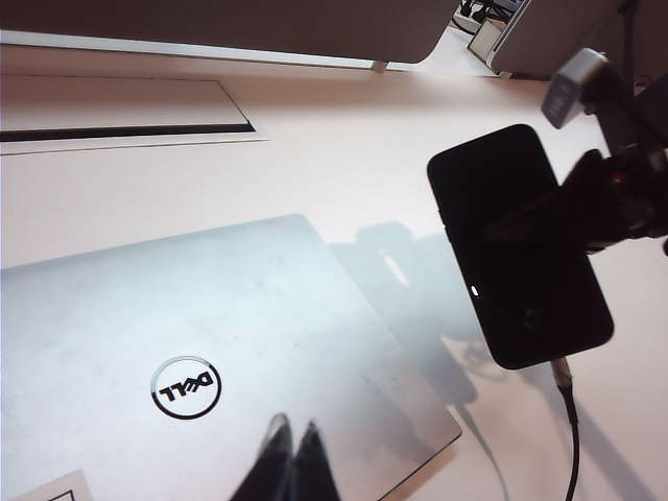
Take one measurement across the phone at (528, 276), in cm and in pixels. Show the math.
Physical size ≈ 16.0 cm
Opposite edges: (477, 139), (559, 357)
Size in the image = √((559 - 477)² + (357 - 139)²) = 233 px
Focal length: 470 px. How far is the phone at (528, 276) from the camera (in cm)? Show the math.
Depth = focal length × physical size / size in the image = 470 × 16.0 / 233 = 32.3 cm
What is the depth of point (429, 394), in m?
0.355
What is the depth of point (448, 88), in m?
0.868
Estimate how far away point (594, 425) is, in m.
0.428
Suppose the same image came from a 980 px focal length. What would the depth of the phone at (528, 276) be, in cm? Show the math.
Depth = focal length × physical size / size in the image = 980 × 16.0 / 233 = 67.3 cm
